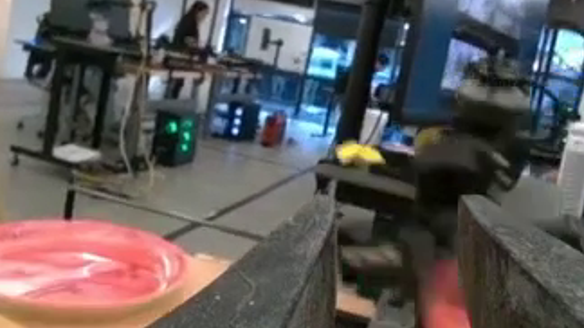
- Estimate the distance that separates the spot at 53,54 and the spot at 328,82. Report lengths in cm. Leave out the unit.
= 246
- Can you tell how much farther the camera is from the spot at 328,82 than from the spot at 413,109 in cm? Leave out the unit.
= 445
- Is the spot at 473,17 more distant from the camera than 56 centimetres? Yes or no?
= yes
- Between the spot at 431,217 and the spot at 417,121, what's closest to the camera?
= spot at 431,217
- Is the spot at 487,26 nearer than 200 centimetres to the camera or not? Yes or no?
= yes
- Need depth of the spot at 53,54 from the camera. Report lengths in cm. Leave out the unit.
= 385
